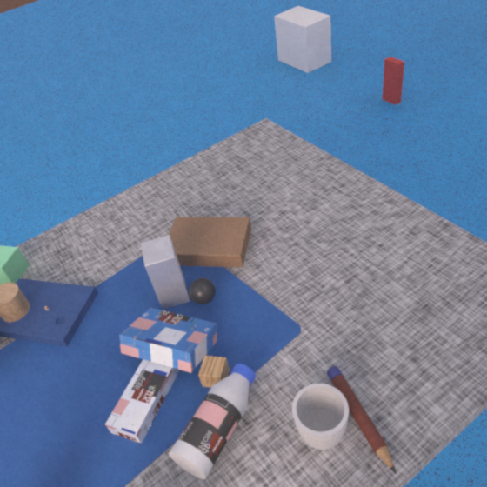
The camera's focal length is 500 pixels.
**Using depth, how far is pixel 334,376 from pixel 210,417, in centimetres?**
~16.4 centimetres.

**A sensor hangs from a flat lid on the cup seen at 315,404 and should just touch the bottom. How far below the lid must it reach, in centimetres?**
~4.3 centimetres.

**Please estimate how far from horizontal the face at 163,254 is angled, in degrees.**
~1°.

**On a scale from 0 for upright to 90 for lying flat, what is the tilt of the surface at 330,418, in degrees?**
~89°.

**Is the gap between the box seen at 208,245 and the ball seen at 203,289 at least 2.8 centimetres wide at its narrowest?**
Yes.

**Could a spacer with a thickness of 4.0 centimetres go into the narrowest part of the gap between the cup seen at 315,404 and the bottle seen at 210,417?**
Yes.

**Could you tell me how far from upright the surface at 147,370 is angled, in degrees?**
~90°.

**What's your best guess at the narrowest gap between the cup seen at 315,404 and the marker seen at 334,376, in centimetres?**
~1.1 centimetres.

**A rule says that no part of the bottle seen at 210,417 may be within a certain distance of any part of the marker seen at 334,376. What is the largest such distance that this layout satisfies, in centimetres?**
~9.1 centimetres.

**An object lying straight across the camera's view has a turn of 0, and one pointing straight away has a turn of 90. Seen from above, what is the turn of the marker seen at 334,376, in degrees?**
~69°.

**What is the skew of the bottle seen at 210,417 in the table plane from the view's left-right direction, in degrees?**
~60°.

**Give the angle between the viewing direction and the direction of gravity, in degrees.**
~46°.

